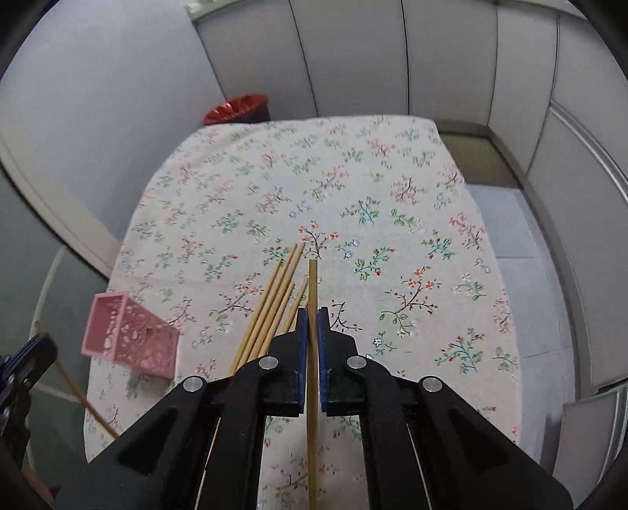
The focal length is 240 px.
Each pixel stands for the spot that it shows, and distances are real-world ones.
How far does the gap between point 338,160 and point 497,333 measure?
338mm

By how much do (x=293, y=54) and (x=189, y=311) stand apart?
944 millimetres

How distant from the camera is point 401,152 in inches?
14.26

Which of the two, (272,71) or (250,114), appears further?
(272,71)

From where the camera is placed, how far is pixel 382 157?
0.362 m

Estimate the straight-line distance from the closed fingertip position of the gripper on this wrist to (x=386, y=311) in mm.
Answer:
126

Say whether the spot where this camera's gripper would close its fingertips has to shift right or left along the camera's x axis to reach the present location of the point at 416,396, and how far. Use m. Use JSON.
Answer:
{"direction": "right", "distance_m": 0.032}

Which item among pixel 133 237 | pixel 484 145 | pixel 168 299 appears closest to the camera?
pixel 168 299

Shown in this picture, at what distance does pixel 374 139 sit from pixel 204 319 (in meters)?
0.398

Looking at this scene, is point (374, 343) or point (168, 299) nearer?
point (374, 343)

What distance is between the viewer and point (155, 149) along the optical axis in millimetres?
565

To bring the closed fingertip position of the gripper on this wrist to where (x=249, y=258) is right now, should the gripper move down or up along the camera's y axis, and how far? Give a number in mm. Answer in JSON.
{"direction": "up", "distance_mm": 34}

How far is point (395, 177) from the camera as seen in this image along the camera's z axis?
33.1 cm

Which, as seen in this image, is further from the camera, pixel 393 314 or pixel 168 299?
pixel 168 299

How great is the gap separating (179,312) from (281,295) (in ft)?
0.481

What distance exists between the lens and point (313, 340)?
0.351ft

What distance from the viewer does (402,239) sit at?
0.274 m

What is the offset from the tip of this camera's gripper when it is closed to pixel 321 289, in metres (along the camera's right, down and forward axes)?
(0.007, 0.000, 0.132)

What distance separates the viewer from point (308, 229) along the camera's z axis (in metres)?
0.311

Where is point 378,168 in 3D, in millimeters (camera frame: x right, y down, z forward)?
(100, -137, 350)

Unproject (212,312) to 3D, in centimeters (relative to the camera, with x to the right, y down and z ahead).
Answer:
(-12.4, 6.9, 27.1)

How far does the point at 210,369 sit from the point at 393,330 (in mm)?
199

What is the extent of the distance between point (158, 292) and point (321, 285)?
24.6 centimetres

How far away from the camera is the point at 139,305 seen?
0.666 feet

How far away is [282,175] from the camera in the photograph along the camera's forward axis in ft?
1.254

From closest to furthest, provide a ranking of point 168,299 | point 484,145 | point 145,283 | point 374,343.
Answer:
point 374,343, point 168,299, point 145,283, point 484,145

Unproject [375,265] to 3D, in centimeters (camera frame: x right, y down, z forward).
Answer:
(6.8, 1.0, 26.4)
